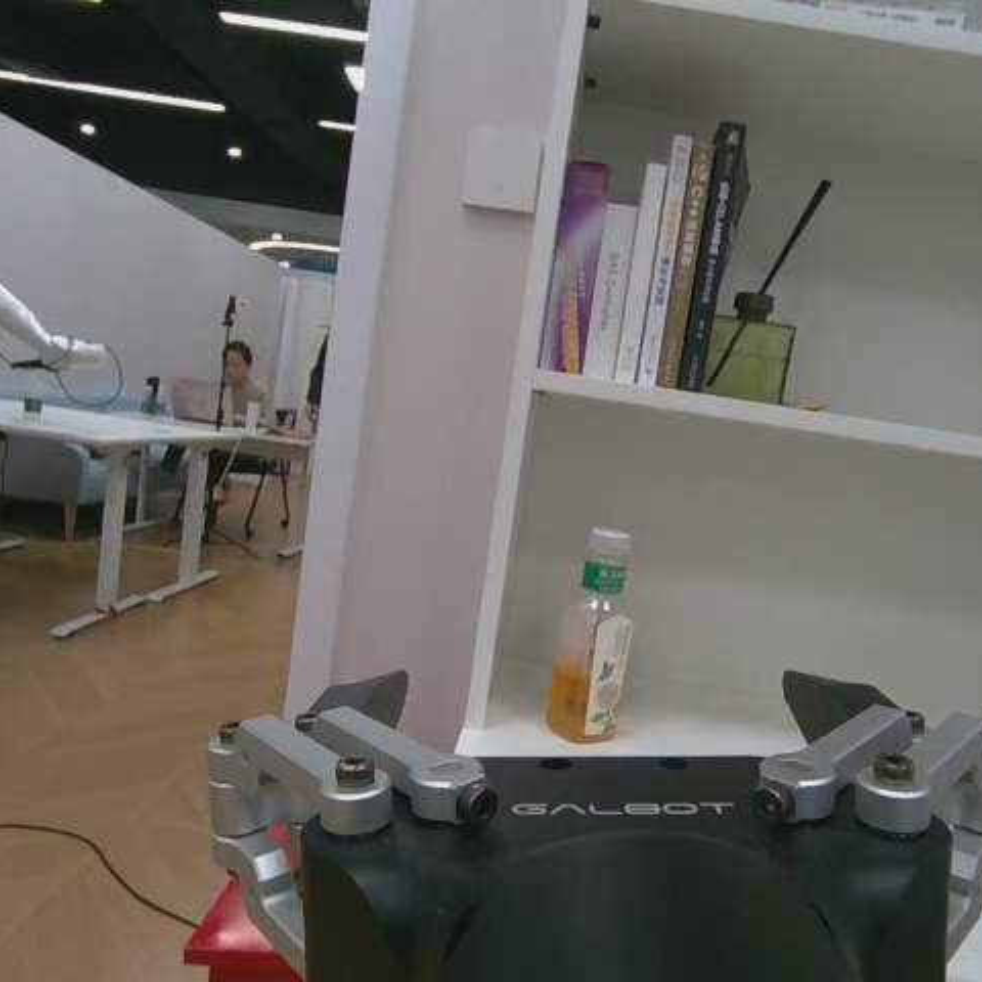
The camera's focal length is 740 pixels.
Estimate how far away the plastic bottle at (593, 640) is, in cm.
66.8
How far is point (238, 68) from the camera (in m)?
4.76
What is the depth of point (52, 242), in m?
3.64
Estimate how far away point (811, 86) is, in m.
0.71
